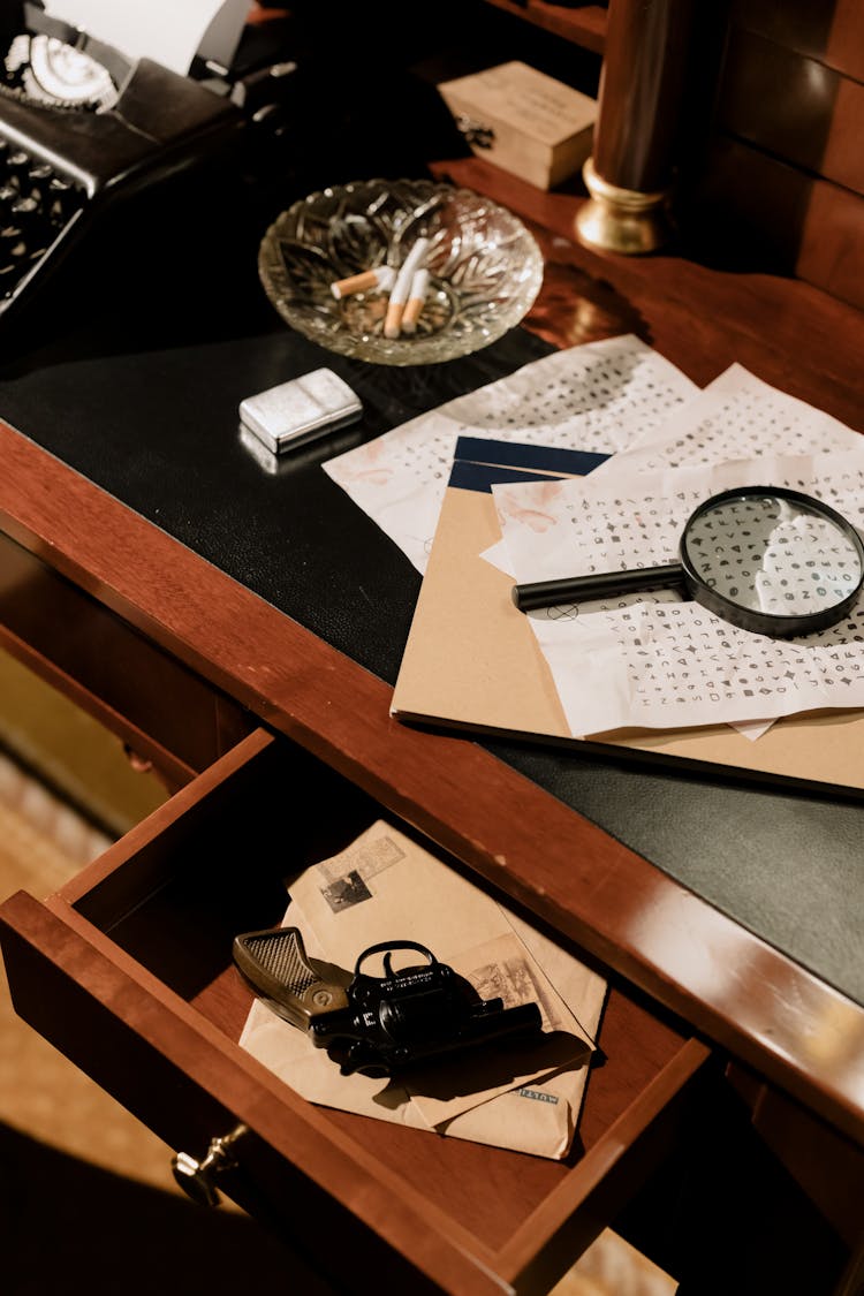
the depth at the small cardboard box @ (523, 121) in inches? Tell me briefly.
51.9 in, roughly.
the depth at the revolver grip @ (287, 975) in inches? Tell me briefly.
41.0 in, roughly.
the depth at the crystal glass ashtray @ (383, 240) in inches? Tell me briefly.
51.5 in, roughly.
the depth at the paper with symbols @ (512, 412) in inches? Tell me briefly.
46.4 in, roughly.
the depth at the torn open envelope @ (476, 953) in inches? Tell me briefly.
42.1 in, roughly.
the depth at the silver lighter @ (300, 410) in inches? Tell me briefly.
45.4 in, roughly.
